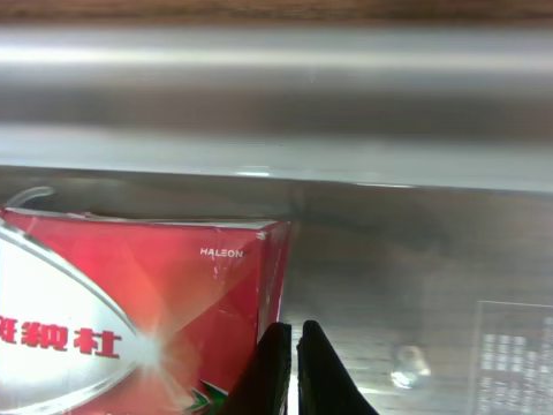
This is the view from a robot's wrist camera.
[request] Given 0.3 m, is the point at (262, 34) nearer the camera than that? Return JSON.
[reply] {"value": true}
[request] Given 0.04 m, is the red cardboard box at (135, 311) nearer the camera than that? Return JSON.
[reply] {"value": false}
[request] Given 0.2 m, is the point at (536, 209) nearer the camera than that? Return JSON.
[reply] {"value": true}
